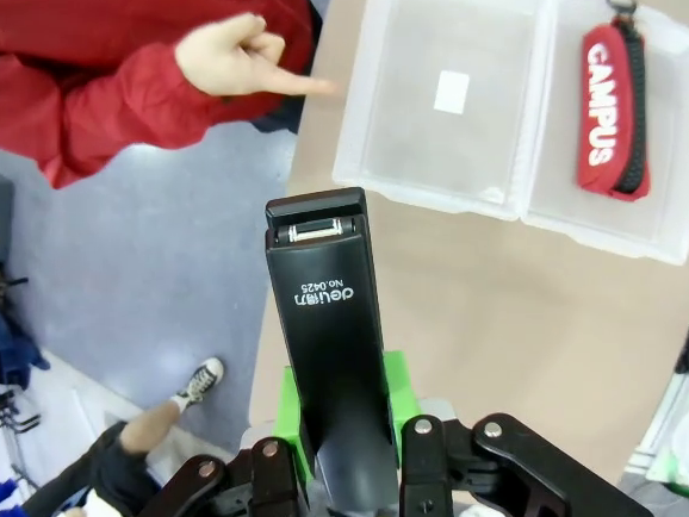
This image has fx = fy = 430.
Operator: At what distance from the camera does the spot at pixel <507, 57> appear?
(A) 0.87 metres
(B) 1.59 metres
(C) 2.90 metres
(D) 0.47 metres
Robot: D
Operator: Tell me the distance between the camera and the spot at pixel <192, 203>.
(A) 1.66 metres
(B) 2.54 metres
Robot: A
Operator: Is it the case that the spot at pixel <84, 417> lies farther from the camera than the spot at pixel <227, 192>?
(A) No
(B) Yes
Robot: B
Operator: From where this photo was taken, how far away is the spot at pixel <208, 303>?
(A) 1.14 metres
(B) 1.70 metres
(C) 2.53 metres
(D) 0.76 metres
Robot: B
